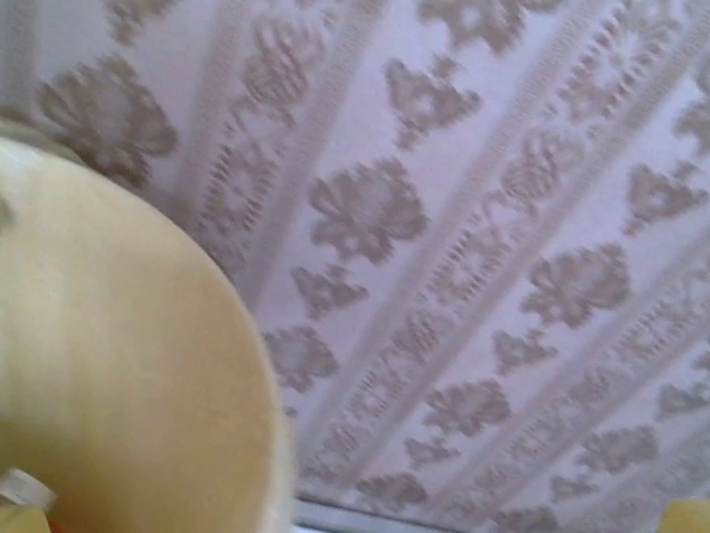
Along the camera's viewing axis, the spot at (362, 271) is 368 millimeters out.
As far as I can tell, the spot at (128, 530) is 342 millimeters from the camera.
distance from the spot at (191, 522) to the spot at (278, 505) is roughly 103 millimeters
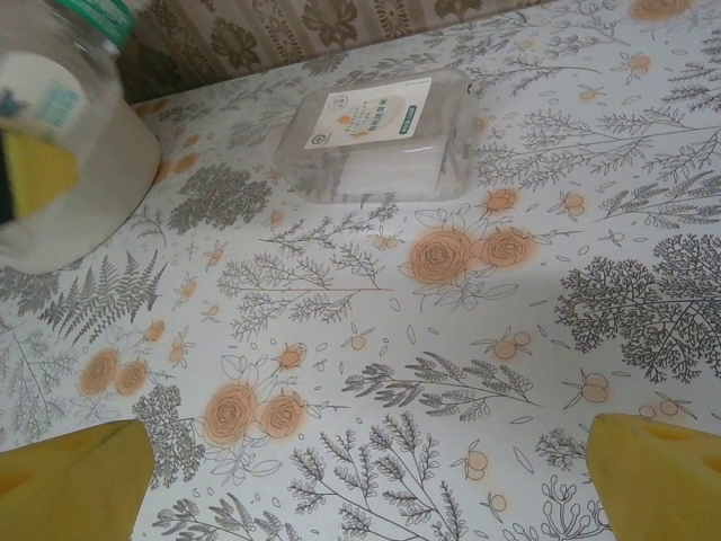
Along the camera's viewing axis, the spot at (341, 237) is 333 millimeters out.
As far as I can tell, the spot at (32, 372) is 392 millimeters from the camera.
distance from the spot at (531, 370) to the spot at (38, 499) is roughly 215 millimeters
